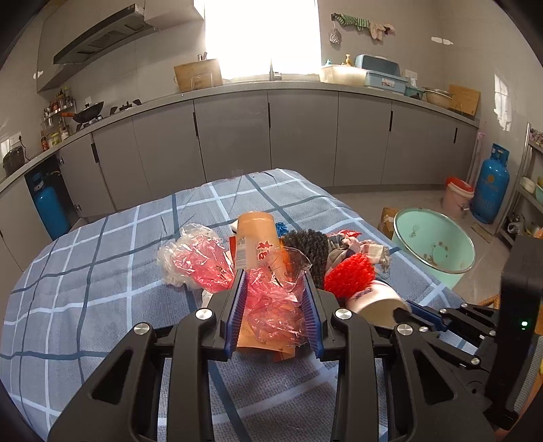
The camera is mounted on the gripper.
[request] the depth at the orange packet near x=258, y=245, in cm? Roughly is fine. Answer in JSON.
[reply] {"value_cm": 22}
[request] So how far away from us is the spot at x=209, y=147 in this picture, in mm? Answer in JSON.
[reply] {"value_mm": 1164}
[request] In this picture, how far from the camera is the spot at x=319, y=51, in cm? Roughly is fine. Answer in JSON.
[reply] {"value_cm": 127}
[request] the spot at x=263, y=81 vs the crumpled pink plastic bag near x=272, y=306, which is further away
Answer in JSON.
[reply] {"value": "spot at x=263, y=81"}
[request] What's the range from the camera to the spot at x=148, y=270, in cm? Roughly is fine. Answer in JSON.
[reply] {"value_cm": 30}
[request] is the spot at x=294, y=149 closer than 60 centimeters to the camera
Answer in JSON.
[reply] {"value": false}
